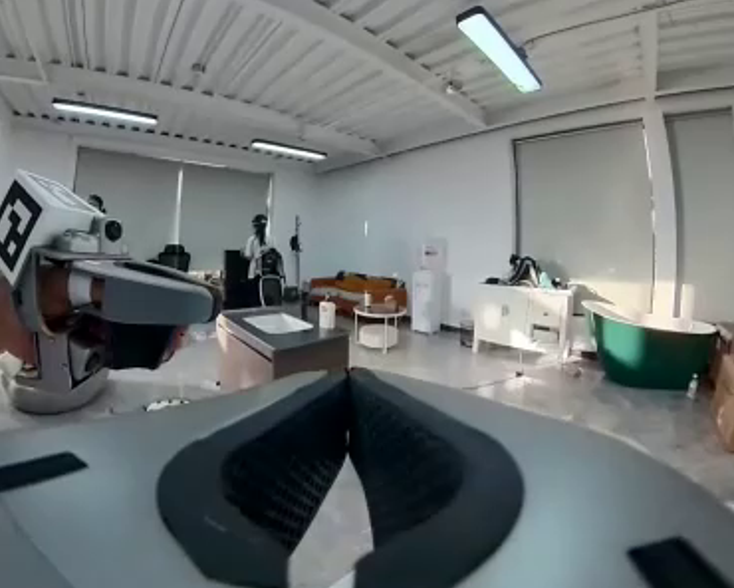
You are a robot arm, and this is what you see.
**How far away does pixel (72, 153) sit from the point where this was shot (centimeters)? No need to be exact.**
Looks like 314 centimeters.

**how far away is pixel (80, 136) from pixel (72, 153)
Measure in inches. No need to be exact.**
It's about 13 inches.

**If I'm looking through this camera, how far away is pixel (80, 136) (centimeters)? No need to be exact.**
Estimated at 309 centimeters.

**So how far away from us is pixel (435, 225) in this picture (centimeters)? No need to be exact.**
Depth: 439 centimeters.

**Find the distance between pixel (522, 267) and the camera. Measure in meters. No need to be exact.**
I'd estimate 3.21 meters.

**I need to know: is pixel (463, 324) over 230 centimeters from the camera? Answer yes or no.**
Yes

